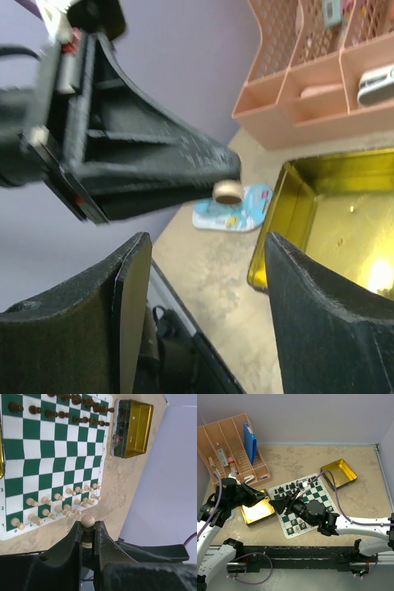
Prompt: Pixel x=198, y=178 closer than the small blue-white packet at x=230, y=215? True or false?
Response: true

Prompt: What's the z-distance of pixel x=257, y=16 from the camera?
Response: 579 millimeters

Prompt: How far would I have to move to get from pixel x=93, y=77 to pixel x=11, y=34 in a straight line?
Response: 382 millimeters

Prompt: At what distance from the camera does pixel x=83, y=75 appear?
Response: 197 millimeters

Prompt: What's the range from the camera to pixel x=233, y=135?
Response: 704 millimeters

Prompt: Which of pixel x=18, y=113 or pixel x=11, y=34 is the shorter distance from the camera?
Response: pixel x=18, y=113

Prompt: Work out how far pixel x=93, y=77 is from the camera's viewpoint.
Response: 201 millimeters

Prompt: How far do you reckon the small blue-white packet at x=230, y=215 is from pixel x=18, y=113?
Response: 398 millimeters

